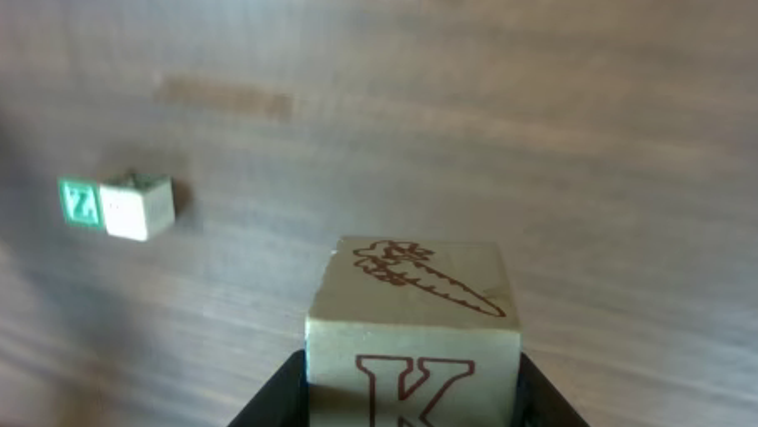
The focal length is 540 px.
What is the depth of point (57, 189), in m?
0.37
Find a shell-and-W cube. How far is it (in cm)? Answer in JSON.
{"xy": [122, 205], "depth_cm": 32.3}
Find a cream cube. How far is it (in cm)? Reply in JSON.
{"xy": [410, 322], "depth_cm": 7.9}
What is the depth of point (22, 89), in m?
0.35
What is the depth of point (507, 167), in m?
0.28
